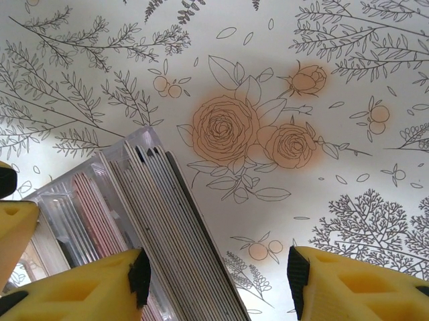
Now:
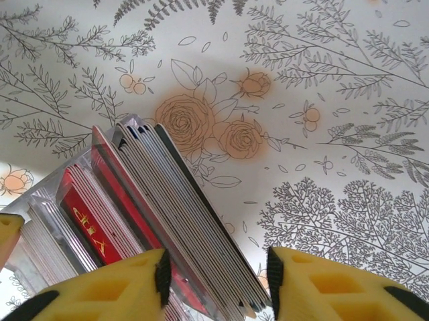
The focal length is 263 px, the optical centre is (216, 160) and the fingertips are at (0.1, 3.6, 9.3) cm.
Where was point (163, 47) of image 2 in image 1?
[200, 43]
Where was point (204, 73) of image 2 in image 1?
[247, 70]
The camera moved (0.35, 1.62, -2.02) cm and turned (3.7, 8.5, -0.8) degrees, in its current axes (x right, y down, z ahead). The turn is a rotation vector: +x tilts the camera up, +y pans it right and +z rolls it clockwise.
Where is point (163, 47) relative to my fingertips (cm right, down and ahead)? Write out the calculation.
In image 1: (200, 43)
Lens distortion: small
Corrected for the turn = (200, 43) rotated by (-3.7, -8.5, 0.8) degrees = (163, 60)
Parallax in y = 60 - 47 = 13 px
Pixels from centre = 60 - 160 = -100 px
Depth = (focal length * move down - pixels from centre * move ahead) / parallax = (263 * 1.62 - (-100) * (-2.02)) / 13 = (426.06 - 202) / 13 = 224.06 / 13 = 17.2 cm
Right of the camera = (x - centre x) * depth / focal length = (163 - 216) * 17.2 / 263 = -3.5 cm
Down from the camera = (y - centre y) * depth / focal length = (47 - 160) * 17.2 / 263 = -7.4 cm
From the fingertips = (right, down, depth) - fingertips = (-3.5, -7.4, 17.2) - (0.1, 3.6, 9.3) = (-3.6, -11.0, 7.9) cm
If I closed now, would that point be between the fingertips? no
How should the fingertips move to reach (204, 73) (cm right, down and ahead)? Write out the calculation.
In image 1: (247, 70)
Lens distortion: small
Corrected for the turn = (247, 70) rotated by (-3.7, -8.5, 0.8) degrees = (209, 89)
Parallax in y = 89 - 73 = 16 px
Pixels from centre = 89 - 160 = -71 px
Depth = (focal length * move down - pixels from centre * move ahead) / parallax = (263 * 1.62 - (-71) * (-2.02)) / 16 = (426.06 - 143.42) / 16 = 282.64 / 16 = 17.7 cm
Right of the camera = (x - centre x) * depth / focal length = (204 - 216) * 17.7 / 263 = -0.8 cm
Down from the camera = (y - centre y) * depth / focal length = (73 - 160) * 17.7 / 263 = -5.9 cm
From the fingertips = (right, down, depth) - fingertips = (-0.8, -5.9, 17.7) - (0.1, 3.6, 9.3) = (-0.9, -9.5, 8.4) cm
If I closed now, would that point be between the fingertips? no
